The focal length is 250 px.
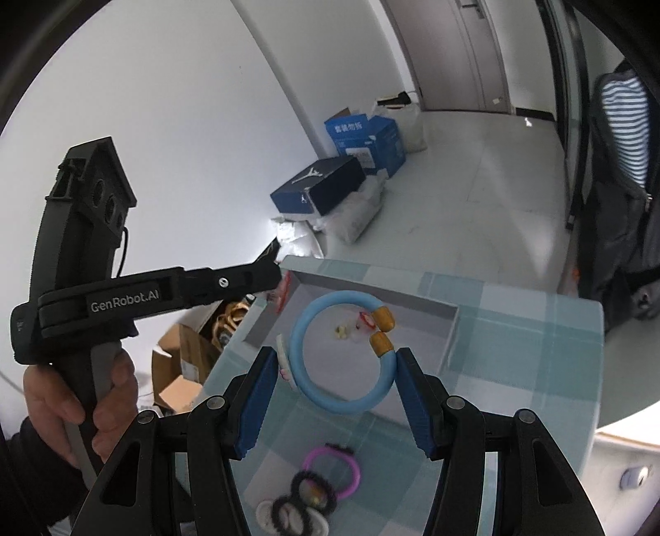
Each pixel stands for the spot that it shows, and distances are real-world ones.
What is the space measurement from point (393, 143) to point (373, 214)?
19.69 inches

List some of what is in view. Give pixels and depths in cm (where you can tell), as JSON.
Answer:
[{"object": "blue ring bracelet", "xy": [326, 400]}, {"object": "teal checked cloth", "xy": [536, 371], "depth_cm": 16.7}, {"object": "pink ring", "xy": [334, 470]}]

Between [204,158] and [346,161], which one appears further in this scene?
[346,161]

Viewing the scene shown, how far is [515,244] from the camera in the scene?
72.9cm

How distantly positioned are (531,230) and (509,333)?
0.81 meters

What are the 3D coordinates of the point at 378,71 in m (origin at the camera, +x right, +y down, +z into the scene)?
(0.303, -1.590, 1.372)

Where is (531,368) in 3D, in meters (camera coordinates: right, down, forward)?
(0.175, 0.075, 0.171)

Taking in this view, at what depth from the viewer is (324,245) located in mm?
1079

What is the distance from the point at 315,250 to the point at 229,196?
42.7 centimetres

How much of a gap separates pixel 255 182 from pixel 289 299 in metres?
0.90

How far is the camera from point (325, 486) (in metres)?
0.16

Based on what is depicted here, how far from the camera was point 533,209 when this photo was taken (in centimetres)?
77.8

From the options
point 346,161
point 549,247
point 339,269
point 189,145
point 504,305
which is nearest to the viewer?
point 504,305

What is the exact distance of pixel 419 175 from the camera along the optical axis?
117.4 cm

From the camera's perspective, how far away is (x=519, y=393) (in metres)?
0.17

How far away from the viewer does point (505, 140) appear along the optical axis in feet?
3.73

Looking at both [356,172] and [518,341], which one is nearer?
[518,341]

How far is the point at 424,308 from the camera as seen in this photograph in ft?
0.67
